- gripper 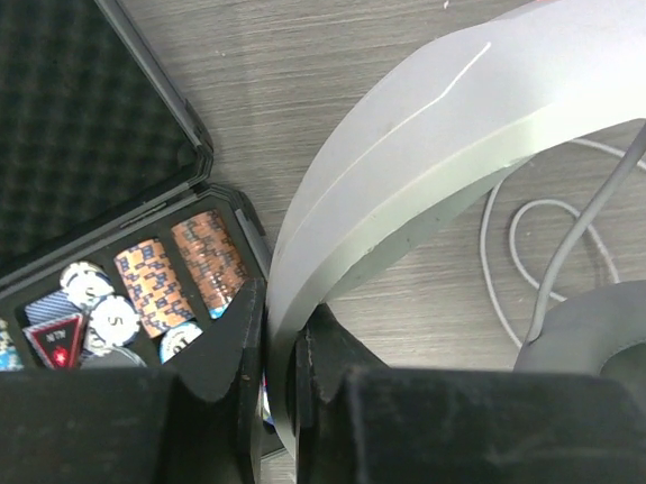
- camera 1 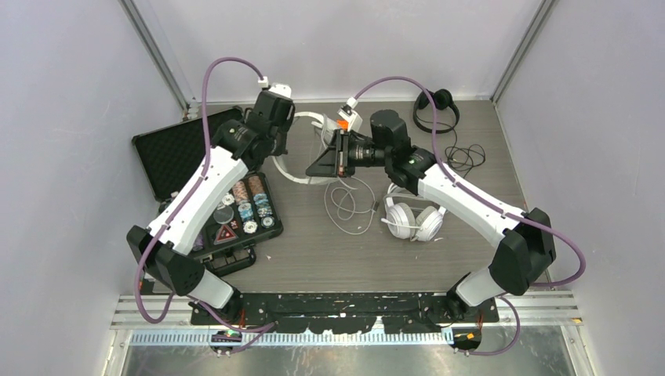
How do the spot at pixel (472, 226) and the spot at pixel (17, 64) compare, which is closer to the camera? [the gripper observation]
the spot at pixel (17, 64)

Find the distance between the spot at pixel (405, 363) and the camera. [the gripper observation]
approx. 41.0 centimetres

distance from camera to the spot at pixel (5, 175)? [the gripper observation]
approx. 34.1 centimetres

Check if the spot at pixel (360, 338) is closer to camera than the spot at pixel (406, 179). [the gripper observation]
nope

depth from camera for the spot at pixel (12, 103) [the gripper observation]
approx. 31.2 centimetres

